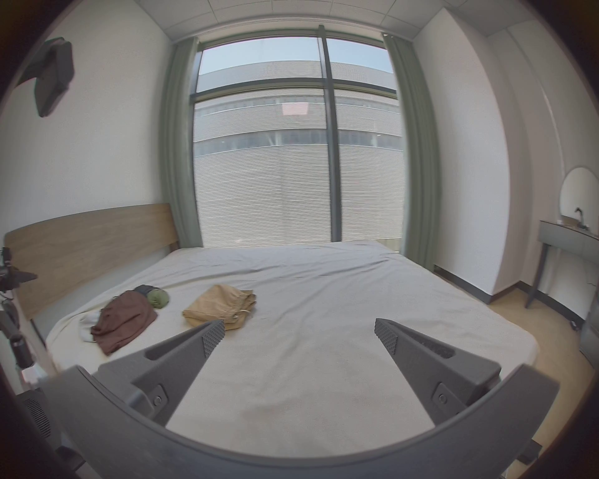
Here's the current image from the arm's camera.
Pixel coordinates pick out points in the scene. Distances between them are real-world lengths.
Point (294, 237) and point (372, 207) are 0.8 m apart.
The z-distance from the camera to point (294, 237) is 1.6 m.
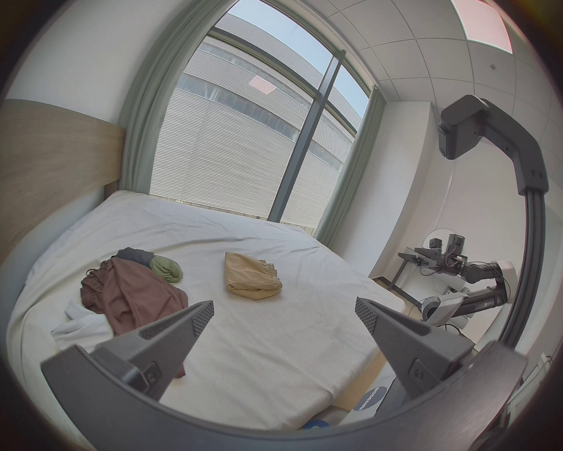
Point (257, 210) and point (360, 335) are 1.5 m apart.
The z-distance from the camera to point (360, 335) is 0.5 m.
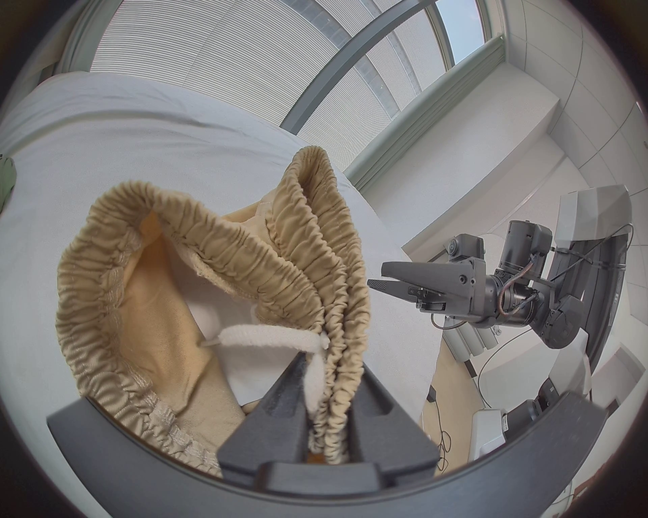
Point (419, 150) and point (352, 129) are 0.8 m apart.
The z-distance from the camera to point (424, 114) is 1.2 m.
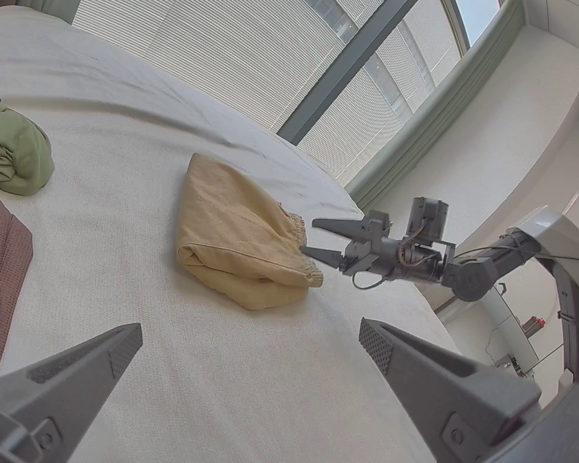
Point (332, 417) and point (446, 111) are 2.2 m apart.
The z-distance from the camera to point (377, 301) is 0.6 m.
